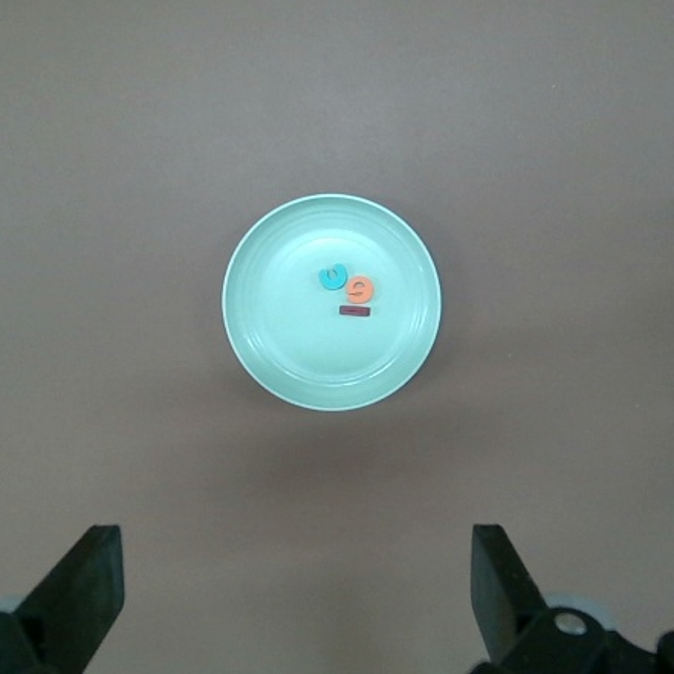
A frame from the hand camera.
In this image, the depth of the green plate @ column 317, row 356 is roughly 55.8 cm.
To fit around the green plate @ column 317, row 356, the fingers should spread 19.7 cm.
